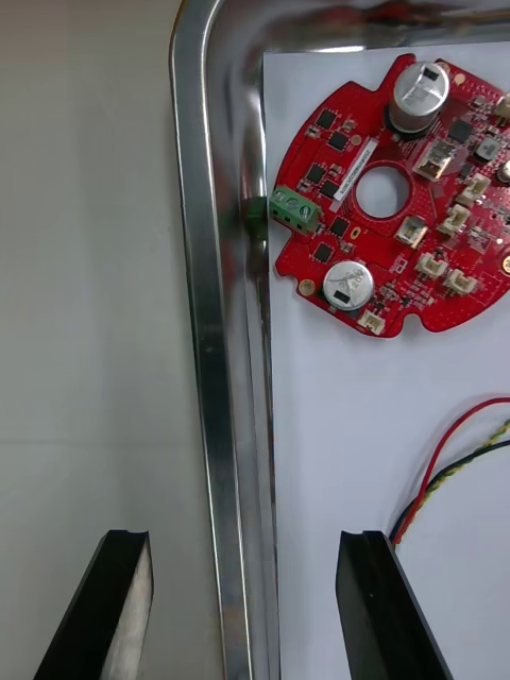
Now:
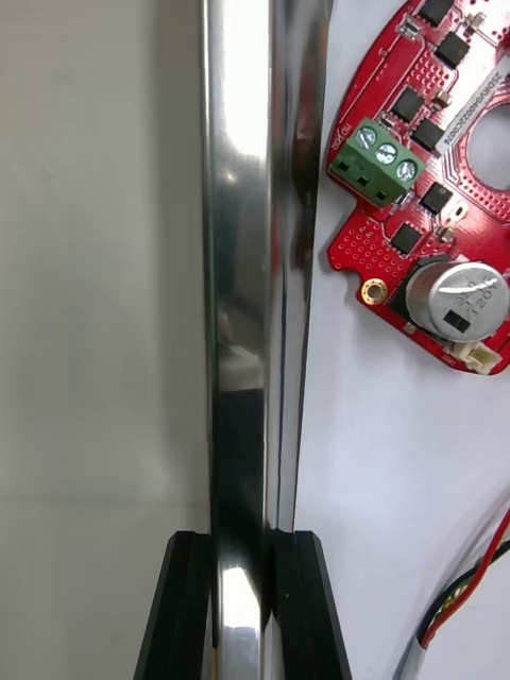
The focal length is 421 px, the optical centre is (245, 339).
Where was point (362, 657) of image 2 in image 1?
[421, 579]
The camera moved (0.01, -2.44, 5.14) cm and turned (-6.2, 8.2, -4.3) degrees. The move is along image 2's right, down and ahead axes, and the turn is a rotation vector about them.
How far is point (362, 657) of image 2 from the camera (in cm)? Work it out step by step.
Same point in image 1: (421, 579)
Lens distortion: small
Corrected for the turn = (421, 579) rotated by (6.2, -8.2, 4.3) degrees = (332, 522)
Disparity in y = 522 - 657 = -135 px
Pixels from centre = 522 - 339 = 183 px
Depth = (focal length * move down - pixels from centre * move ahead) / disparity = (421 * (-2.44) - 183 * 5.14) / (-135) = (-1027.24 - 940.62) / (-135) = -1967.86 / (-135) = 14.6 cm
